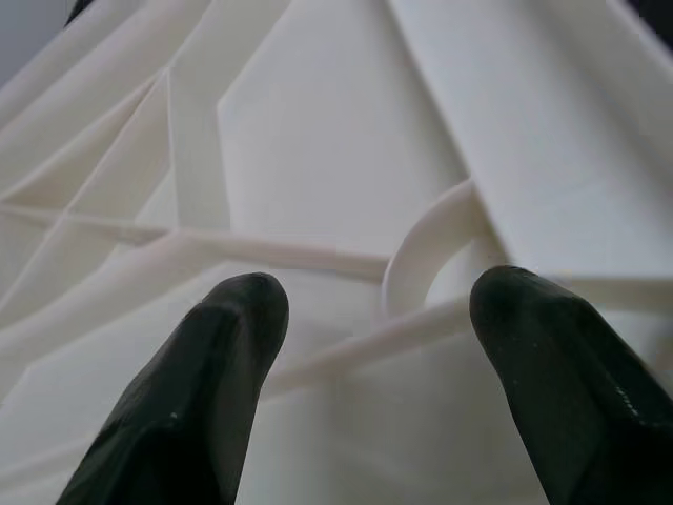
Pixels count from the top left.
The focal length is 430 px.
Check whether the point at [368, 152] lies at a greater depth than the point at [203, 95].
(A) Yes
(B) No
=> (B) No
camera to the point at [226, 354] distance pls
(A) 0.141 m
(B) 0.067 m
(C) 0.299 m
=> (B) 0.067 m
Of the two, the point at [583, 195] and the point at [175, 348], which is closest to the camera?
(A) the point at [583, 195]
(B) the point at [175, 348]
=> (B) the point at [175, 348]
